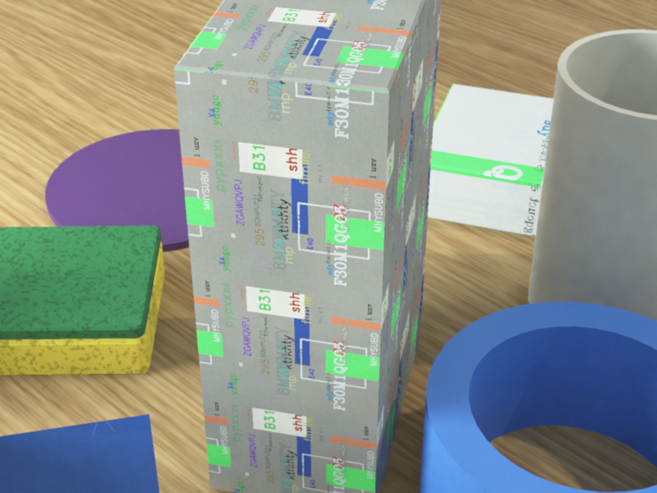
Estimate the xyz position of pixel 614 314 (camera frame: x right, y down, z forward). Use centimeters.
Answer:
(10.1, 2.4, 40.7)

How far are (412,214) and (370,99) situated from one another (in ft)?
0.30

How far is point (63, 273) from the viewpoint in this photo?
46.4cm

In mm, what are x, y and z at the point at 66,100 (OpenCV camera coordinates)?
(-143, -80, 631)

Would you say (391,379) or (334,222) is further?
(391,379)

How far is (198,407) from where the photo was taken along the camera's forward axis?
0.44 metres

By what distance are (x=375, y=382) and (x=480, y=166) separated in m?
0.19

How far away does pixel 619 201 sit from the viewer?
0.42m

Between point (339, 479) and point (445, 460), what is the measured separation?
0.05 metres

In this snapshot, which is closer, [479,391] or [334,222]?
[334,222]

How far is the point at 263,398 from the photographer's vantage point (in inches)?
14.66

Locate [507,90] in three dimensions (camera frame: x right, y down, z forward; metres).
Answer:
(0.337, -0.293, 2.171)

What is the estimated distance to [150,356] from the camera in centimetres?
45.6

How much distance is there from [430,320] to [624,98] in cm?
12.0

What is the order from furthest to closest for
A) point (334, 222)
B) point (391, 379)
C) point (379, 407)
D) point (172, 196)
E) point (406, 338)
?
1. point (172, 196)
2. point (406, 338)
3. point (391, 379)
4. point (379, 407)
5. point (334, 222)

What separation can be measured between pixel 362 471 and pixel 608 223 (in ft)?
0.43

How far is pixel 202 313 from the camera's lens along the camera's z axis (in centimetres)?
35.7

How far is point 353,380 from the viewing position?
359 millimetres

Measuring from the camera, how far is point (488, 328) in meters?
0.40

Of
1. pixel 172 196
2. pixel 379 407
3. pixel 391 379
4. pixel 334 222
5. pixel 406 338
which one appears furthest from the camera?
pixel 172 196

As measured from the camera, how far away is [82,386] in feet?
1.47

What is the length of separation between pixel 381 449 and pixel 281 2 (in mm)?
151

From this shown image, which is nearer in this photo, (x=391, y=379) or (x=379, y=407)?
(x=379, y=407)
